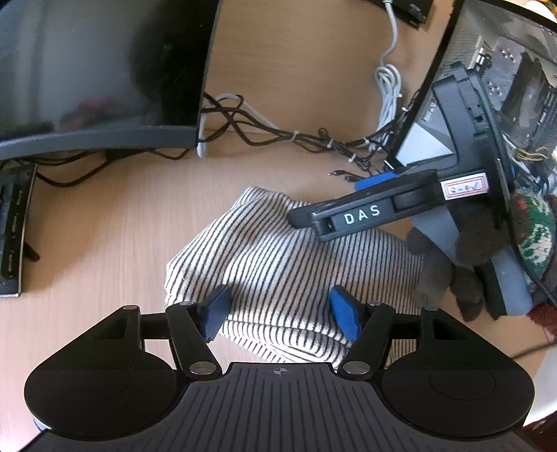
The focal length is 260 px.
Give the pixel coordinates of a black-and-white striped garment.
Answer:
[279, 264]

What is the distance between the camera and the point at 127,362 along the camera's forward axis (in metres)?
0.056

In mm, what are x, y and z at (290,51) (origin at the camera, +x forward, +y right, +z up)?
(327, 16, 271)

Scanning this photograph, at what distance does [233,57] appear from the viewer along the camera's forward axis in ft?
1.017

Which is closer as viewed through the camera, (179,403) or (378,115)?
(179,403)

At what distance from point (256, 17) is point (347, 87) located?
0.200 m

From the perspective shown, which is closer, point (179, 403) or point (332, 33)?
point (179, 403)

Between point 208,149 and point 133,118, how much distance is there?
19.1 centimetres

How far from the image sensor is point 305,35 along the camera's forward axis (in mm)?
313

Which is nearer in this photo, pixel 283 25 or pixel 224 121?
pixel 283 25

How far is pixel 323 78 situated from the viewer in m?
0.374

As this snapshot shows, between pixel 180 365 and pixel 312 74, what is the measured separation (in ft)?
1.396

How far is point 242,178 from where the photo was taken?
324 millimetres

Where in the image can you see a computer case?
[505, 87]

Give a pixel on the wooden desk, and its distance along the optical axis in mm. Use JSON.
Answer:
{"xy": [104, 226], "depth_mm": 213}

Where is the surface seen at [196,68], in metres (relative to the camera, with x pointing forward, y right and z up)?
(0.151, -0.059, 0.114)

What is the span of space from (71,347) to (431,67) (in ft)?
1.709

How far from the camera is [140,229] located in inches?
8.82

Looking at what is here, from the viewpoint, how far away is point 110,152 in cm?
27.8

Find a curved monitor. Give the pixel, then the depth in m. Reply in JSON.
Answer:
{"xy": [97, 80], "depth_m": 0.128}

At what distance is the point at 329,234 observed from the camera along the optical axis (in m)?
0.163
